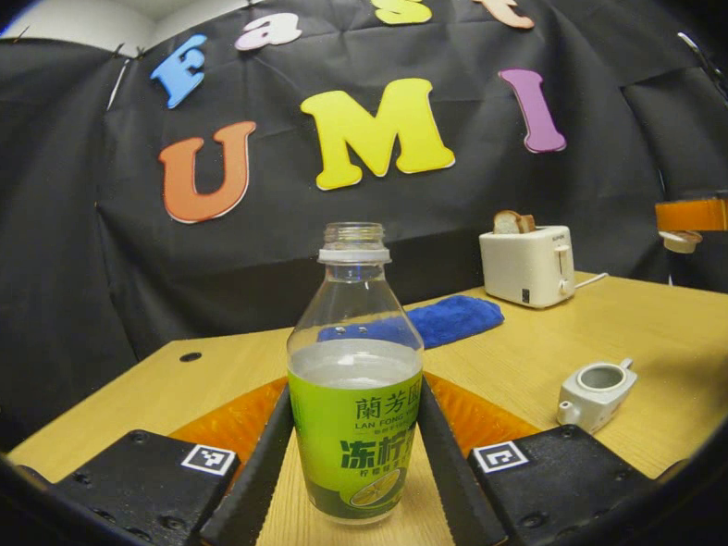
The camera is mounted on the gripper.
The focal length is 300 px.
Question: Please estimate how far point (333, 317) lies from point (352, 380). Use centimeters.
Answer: 2.8 cm

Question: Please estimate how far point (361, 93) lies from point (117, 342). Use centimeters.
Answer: 100.4 cm

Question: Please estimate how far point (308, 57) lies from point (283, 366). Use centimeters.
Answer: 81.6 cm

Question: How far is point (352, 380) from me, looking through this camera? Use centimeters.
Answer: 9.9 cm

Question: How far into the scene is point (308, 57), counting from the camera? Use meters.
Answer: 0.568 m

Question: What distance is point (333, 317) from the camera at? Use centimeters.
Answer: 11.0 cm

